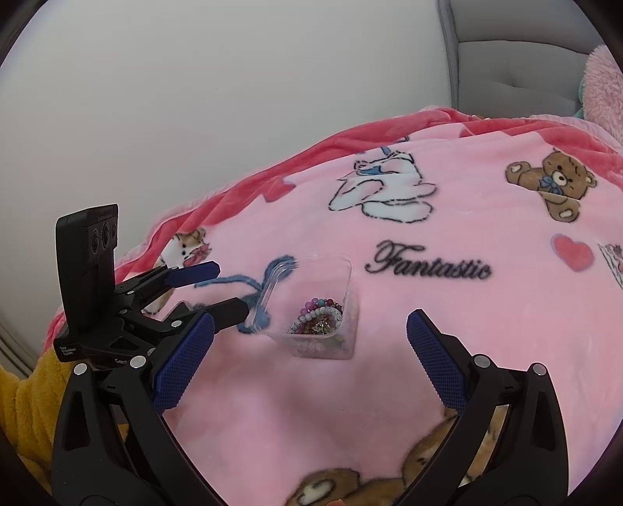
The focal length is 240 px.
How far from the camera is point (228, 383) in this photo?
235mm

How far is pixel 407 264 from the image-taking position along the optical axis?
0.282m

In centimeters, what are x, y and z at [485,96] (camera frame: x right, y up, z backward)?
(67.8, 57.5, -59.6)

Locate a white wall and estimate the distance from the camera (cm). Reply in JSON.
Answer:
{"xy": [194, 97], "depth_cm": 56.1}

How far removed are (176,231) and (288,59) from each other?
1.986 ft

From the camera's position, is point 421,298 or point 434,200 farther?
point 434,200

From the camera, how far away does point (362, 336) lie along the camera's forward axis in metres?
0.241

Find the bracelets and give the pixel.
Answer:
(319, 317)

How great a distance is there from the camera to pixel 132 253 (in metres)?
0.577

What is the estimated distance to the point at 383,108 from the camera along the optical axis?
2.478ft

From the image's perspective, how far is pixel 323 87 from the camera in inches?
26.12

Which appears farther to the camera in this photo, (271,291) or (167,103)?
(167,103)

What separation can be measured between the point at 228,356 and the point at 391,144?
0.594 meters

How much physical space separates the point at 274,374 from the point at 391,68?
972mm

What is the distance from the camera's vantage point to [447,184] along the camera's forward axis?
35.4cm

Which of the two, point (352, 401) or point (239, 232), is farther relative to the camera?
point (239, 232)

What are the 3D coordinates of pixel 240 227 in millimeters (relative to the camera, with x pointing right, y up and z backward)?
(-147, 38, -492)

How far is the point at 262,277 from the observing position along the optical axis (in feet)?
1.159

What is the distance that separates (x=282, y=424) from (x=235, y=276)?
0.239 meters
